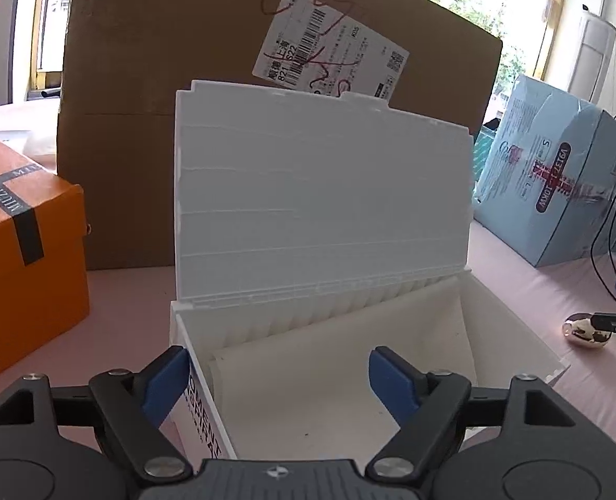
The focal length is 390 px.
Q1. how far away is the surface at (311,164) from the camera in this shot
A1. 0.193 metres.

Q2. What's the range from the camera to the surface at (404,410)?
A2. 0.104 metres.

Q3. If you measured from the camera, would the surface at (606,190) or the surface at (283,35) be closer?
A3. The surface at (283,35).

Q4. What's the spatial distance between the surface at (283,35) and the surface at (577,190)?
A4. 0.496 metres.

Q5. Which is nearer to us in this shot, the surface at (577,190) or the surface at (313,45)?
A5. The surface at (313,45).

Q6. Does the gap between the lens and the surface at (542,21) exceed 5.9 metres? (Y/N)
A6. N.

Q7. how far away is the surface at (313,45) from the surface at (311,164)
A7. 0.141 metres.

